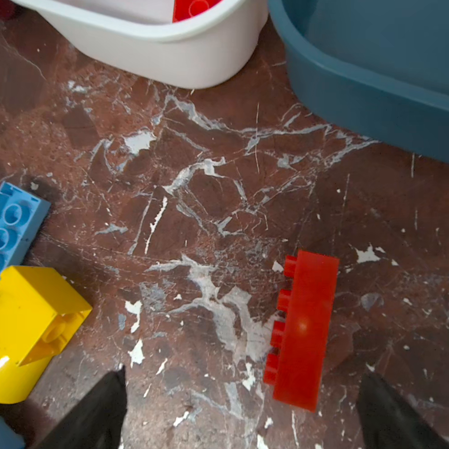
Suppose the yellow rounded brick at (16, 328) stays put and the red brick at (304, 328) gets nudged away from it. Seen from the camera, does the red brick at (304, 328) slide left or right?
right

If the image's left-right axis were kept as is, which side of the red brick at (304, 328) would the yellow rounded brick at (16, 328) be on: left or right?
left

